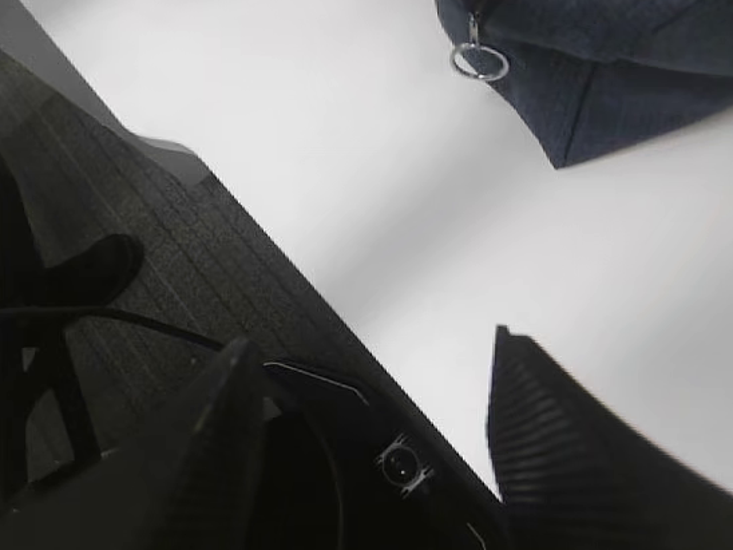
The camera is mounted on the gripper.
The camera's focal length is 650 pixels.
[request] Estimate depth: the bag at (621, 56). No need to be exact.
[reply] 26 centimetres.
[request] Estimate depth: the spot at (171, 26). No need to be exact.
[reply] 48 centimetres.
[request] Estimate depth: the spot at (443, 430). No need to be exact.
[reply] 35 centimetres.
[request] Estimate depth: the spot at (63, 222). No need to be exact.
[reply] 137 centimetres.
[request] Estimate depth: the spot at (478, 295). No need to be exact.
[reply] 36 centimetres.
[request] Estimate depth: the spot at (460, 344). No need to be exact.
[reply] 36 centimetres.
